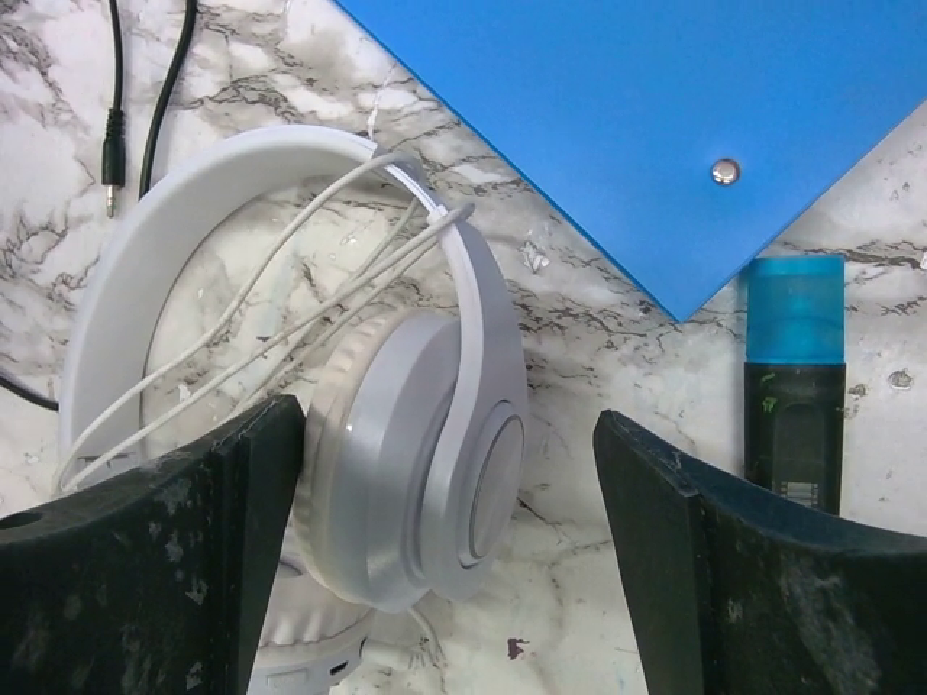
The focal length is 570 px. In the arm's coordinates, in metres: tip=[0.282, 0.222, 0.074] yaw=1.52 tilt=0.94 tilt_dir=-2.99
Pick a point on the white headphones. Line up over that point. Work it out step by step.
White headphones: at (422, 436)
Spot straight below the gripper: (445, 426)
Error right in the picture ≈ -0.002 m
Error up in the picture ≈ -0.001 m
Picture right, in the arm's axes = (cos(yaw), sin(yaw)) = (cos(1.52), sin(1.52)) = (0.051, 0.999)
Picture up, in the arm's axes = (-sin(yaw), cos(yaw)) = (-0.999, 0.051)
Move = error right · picture right + error up · picture up = -0.002 · (0.051, 0.999) + (-0.001) · (-0.999, 0.051) = (0.001, -0.002) m
Goal = tip + move = (0.282, 0.222) + (0.001, -0.002) = (0.283, 0.220) m
Length of the move = √(0.001² + (-0.002)²) = 0.002 m
Lined up already (within 0.02 m)? 0.002 < 0.02, so yes
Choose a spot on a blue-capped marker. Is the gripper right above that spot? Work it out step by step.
Blue-capped marker: at (795, 377)
Spot straight below the gripper: (445, 426)
Error right in the picture ≈ 0.094 m
Error up in the picture ≈ 0.012 m
Picture right, in the arm's axes = (cos(yaw), sin(yaw)) = (cos(1.52), sin(1.52)) = (0.051, 0.999)
Picture up, in the arm's axes = (-sin(yaw), cos(yaw)) = (-0.999, 0.051)
Move = error right · picture right + error up · picture up = 0.094 · (0.051, 0.999) + 0.012 · (-0.999, 0.051) = (-0.007, 0.095) m
Goal = tip + move = (0.282, 0.222) + (-0.007, 0.095) = (0.275, 0.317) m
Length of the move = √((-0.007)² + 0.095²) = 0.095 m
Lined up (within 0.02 m)? 0.095 ≥ 0.02, so no
